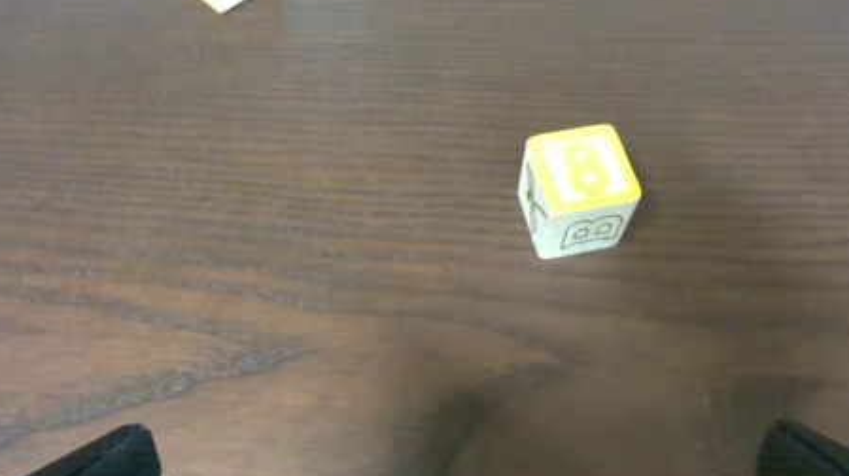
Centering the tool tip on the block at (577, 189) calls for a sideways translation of 3.9 centimeters right.
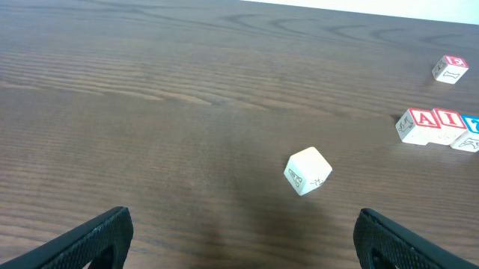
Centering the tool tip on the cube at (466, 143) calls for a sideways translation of 26.8 centimeters right.
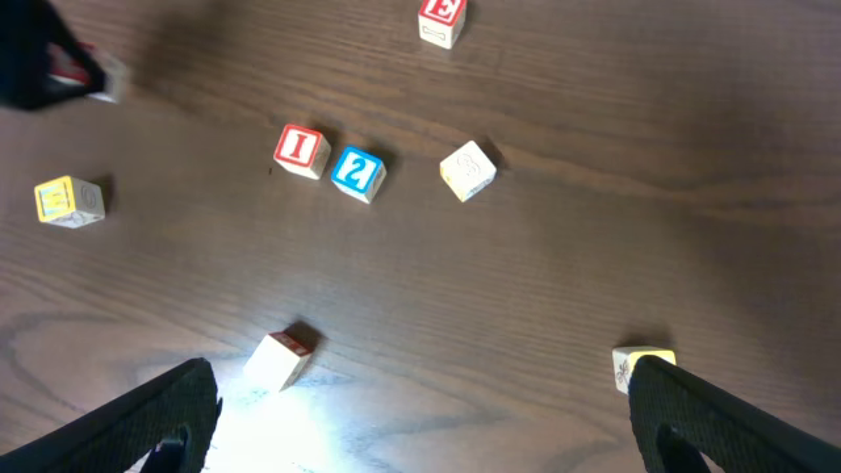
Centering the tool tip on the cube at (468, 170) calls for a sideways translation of 3.6 centimeters right.
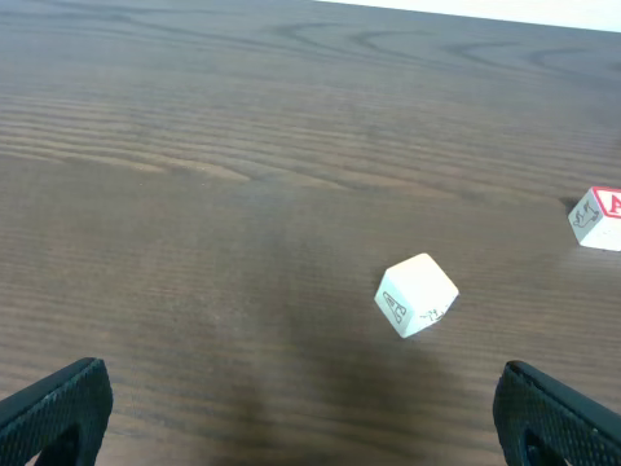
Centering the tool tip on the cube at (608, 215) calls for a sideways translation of 20.3 centimeters right.
